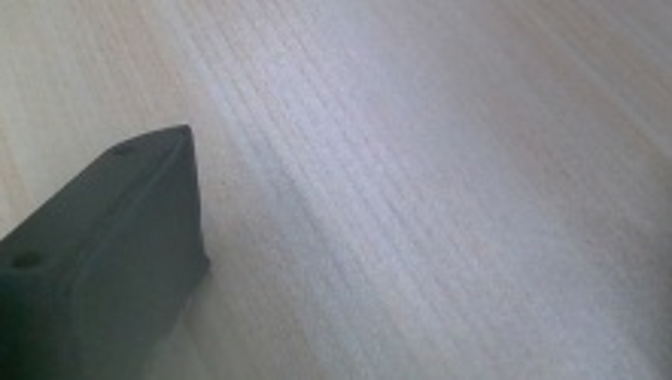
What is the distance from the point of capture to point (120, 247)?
0.069 m

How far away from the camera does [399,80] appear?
116 millimetres

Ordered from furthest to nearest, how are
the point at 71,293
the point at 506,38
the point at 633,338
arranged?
the point at 506,38, the point at 633,338, the point at 71,293

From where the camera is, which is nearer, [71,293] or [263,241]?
[71,293]

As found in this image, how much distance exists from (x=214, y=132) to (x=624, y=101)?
0.234 feet

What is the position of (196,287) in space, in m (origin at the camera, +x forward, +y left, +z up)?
(0.106, 0.021, -0.015)

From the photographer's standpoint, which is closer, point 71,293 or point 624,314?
point 71,293

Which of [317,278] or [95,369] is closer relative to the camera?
[95,369]

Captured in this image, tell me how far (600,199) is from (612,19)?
37 mm

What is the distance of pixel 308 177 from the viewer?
111 millimetres

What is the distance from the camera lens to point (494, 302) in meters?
0.100

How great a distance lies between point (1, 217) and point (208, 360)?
43mm

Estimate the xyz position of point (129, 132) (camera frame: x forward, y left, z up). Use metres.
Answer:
(0.118, 0.035, 0.010)

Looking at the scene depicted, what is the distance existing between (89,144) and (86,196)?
48 millimetres

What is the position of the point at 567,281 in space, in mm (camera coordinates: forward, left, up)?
(100, -35, -14)

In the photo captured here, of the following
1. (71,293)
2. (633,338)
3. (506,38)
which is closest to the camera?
(71,293)

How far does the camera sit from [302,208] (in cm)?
10.9

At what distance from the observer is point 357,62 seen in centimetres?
11.9

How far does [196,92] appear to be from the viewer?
120mm

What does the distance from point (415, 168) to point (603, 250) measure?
3.2cm

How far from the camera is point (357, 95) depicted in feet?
0.380

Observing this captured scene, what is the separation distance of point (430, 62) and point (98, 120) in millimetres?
59

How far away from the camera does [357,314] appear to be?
101 mm
